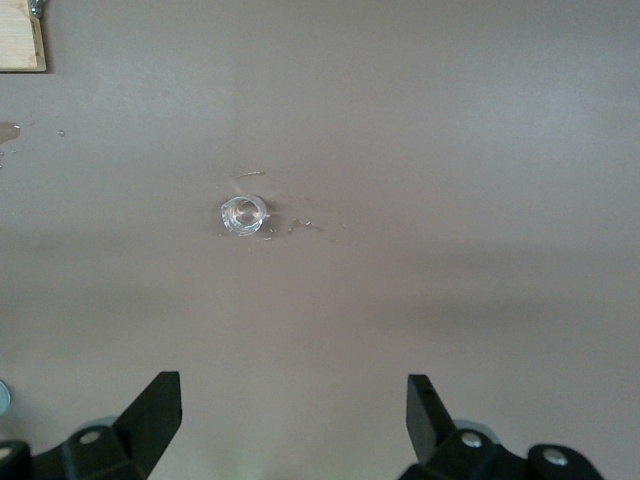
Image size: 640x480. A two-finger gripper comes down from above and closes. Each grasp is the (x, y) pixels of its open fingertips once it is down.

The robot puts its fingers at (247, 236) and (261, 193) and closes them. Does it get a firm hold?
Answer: Yes

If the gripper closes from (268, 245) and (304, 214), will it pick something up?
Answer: No

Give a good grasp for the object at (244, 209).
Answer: [[228, 192], [262, 233]]

